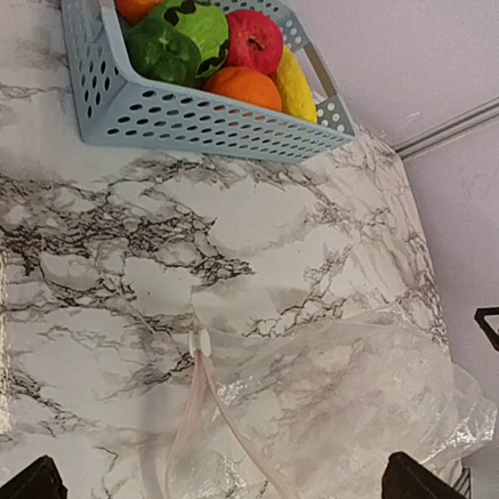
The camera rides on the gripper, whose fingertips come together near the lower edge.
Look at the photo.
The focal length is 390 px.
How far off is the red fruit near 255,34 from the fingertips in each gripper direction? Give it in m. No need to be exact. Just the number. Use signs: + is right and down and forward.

[0.03, -0.17, 0.32]

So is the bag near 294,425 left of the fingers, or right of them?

right

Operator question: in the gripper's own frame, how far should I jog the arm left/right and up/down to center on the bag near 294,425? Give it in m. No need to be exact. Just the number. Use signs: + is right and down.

[0.07, 0.16]

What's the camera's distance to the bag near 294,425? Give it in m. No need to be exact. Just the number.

0.32

